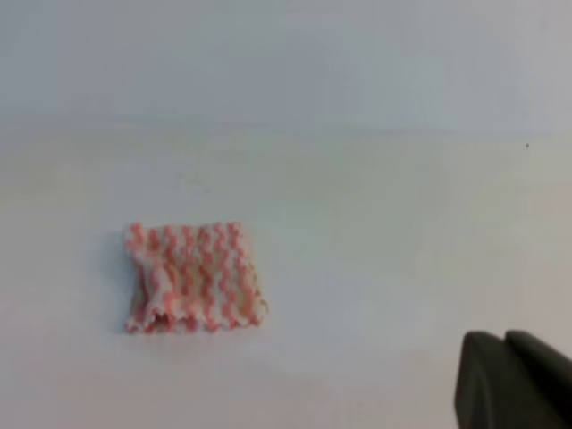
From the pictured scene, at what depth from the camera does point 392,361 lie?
1.184 feet

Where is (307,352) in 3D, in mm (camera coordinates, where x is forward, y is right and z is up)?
(361, 21, -81)

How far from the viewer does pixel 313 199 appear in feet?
1.64

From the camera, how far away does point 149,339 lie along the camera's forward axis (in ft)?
1.18

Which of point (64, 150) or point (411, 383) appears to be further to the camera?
point (64, 150)

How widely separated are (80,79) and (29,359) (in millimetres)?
346

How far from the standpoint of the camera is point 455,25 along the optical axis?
544 millimetres

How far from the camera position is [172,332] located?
1.198ft

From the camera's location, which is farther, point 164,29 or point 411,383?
point 164,29

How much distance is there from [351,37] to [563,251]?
0.29m

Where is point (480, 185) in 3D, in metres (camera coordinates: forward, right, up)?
(0.536, 0.200, 0.044)

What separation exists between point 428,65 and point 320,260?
26.8cm

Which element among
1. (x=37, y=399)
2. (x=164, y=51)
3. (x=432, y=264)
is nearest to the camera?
(x=37, y=399)

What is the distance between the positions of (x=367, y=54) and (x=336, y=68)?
1.35 inches

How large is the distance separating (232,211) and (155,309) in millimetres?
143

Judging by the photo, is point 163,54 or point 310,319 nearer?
point 310,319

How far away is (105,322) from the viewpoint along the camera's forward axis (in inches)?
14.45

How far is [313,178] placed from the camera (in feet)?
1.73

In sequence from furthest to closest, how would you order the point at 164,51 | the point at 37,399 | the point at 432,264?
the point at 164,51 > the point at 432,264 > the point at 37,399

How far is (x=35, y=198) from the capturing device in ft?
1.54

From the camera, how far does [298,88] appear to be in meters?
0.59

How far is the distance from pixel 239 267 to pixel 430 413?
0.17 meters

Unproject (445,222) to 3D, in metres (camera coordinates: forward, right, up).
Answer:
(0.485, 0.151, 0.007)
